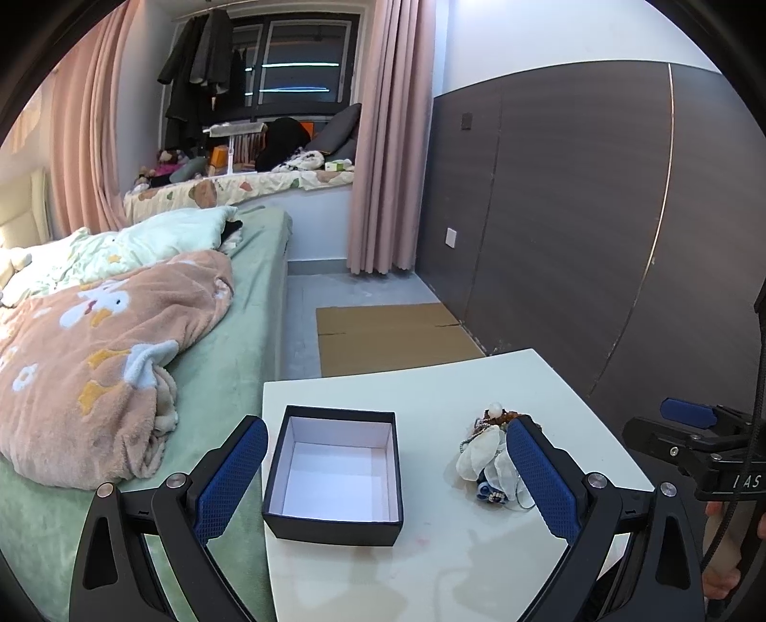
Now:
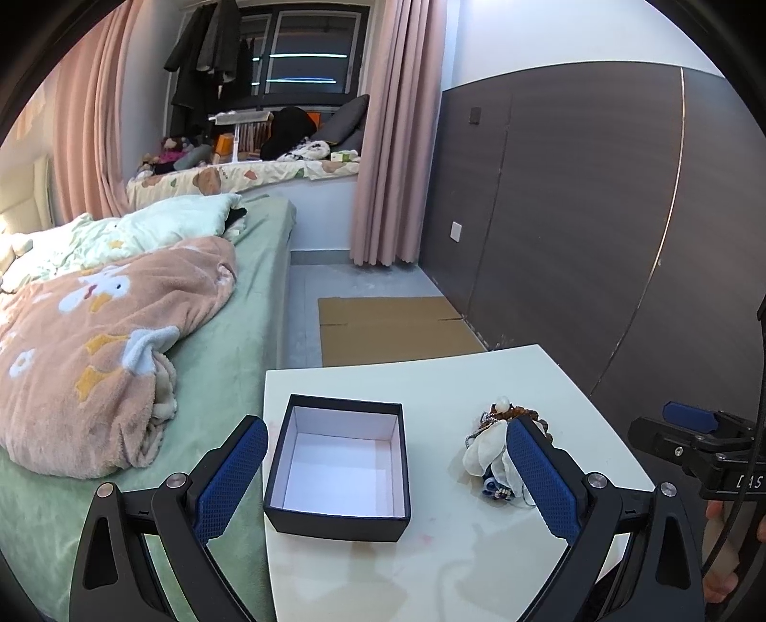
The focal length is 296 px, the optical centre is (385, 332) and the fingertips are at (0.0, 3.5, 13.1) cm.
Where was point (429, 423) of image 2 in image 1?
[423, 430]
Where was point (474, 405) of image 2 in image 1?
[467, 411]
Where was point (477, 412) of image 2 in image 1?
[471, 418]
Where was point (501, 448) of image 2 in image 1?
[494, 453]
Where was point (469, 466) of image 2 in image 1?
[462, 471]
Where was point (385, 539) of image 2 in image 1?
[380, 544]
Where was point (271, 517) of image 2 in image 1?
[270, 524]
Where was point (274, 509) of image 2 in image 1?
[273, 516]
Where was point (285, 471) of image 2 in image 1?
[283, 478]
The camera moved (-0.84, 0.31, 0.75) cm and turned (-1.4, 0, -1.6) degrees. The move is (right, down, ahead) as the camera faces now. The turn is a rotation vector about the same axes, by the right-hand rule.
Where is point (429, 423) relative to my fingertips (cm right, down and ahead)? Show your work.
Same point in image 1: (423, 430)
Lens distortion: small
Without the rotation = (423, 430) rotated by (1.4, 0, 1.6) degrees = (420, 423)
Disparity in x = 420 - 429 = -9 px, too small to triangulate
Depth: about 32.5 cm
Right of the camera: about 5.0 cm
Down from the camera: about 10.4 cm
Offset = (right, down, depth) - fingertips = (5.0, 10.4, 32.5) - (0.0, 3.5, 13.1) = (5.0, 6.9, 19.4) cm
Between the fingers? no
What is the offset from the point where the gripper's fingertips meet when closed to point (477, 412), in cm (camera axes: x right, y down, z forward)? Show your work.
Same point in image 1: (471, 418)
Lens distortion: small
Without the rotation = (471, 418) rotated by (1.4, 0, 1.6) degrees = (468, 413)
Disparity in x = 468 - 477 = -9 px, too small to triangulate
Depth: about 34.5 cm
Right of the camera: about 11.4 cm
Down from the camera: about 9.9 cm
Offset = (right, down, depth) - fingertips = (11.4, 9.9, 34.5) - (0.0, 3.5, 13.1) = (11.4, 6.4, 21.4) cm
Between the fingers? no
